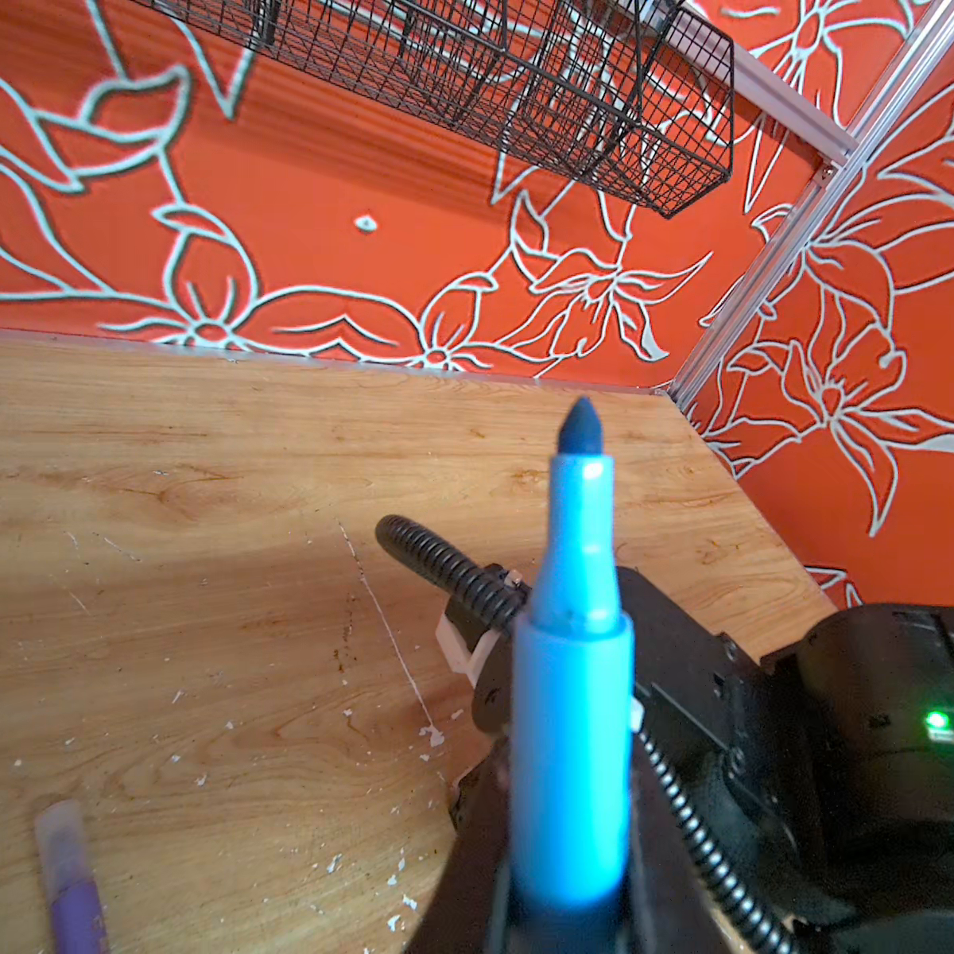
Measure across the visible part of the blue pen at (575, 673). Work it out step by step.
Real span: about 1.4 cm
Edge pixels: (513, 672), (632, 675)
Apparent span = sqrt((632 - 513)^2 + (675 - 672)^2) = 119 px
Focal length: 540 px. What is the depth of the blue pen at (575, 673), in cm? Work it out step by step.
Distance = focal length * real span / apparent span = 540 * 1.4 / 119 = 6.4 cm
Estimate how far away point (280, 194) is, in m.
0.459
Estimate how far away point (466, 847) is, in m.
0.071
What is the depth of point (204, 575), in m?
0.354
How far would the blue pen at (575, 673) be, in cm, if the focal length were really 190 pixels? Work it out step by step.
Distance = focal length * real span / apparent span = 190 * 1.4 / 119 = 2.2 cm
